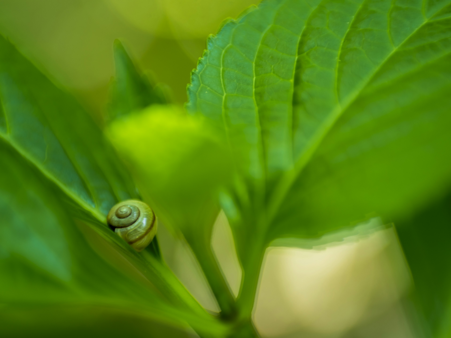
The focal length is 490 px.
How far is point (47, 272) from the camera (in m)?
0.131
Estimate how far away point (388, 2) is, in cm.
15.4
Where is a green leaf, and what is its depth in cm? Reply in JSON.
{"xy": [178, 177], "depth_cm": 15.8}
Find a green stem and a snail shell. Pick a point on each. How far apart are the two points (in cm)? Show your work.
Green stem: pixel (216, 281), depth: about 16.5 cm
Snail shell: pixel (133, 222), depth: about 18.2 cm
Difference in the image plane: about 3.6 cm
Depth difference = 18.2 - 16.5 = 1.7 cm
Total distance = sqrt(difference in the image plane^2 + depth difference^2) = sqrt(3.6^2 + 1.7^2) = 4.0 cm
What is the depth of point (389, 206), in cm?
17.0
